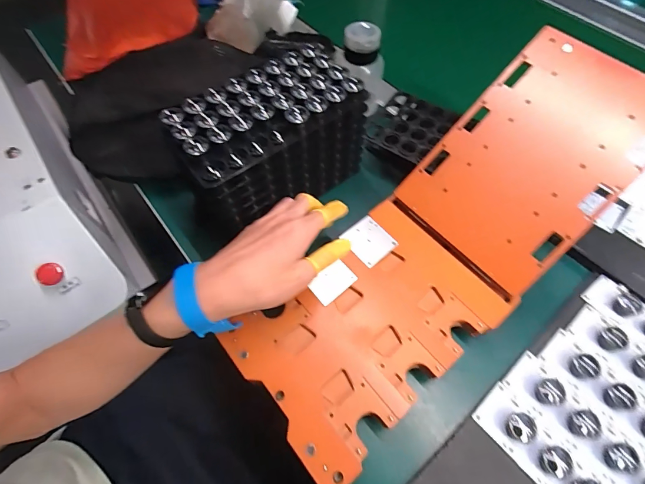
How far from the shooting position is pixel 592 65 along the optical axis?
0.338 m

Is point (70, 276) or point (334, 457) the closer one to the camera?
point (334, 457)

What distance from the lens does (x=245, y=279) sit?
29.2cm

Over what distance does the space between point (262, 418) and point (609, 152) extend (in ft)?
1.751

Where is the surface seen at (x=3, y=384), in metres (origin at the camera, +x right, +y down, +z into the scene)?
(-0.272, 0.121, 0.323)

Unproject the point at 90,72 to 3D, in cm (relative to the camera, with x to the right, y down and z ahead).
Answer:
(-34.3, -25.3, 53.3)

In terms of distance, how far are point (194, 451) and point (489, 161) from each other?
0.518m

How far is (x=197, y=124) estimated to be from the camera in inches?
13.11

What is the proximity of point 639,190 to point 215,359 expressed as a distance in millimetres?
604

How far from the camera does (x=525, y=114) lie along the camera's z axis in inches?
13.99

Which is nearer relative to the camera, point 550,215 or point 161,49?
point 550,215

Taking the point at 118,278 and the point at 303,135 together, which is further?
the point at 118,278

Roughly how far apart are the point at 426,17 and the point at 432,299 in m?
0.791

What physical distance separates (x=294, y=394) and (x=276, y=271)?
0.362 ft

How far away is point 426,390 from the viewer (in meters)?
0.353

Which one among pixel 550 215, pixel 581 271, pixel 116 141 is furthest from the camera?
pixel 116 141

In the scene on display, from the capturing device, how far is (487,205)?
35.8cm

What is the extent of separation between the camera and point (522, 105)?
35.7cm

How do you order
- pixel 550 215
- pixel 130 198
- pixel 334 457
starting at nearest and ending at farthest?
pixel 334 457, pixel 550 215, pixel 130 198

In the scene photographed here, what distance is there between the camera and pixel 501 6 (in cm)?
78.1

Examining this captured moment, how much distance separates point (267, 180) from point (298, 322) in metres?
0.144

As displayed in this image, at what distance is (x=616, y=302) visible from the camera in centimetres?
36.8

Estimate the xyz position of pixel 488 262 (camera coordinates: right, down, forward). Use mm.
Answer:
(165, 19, 354)
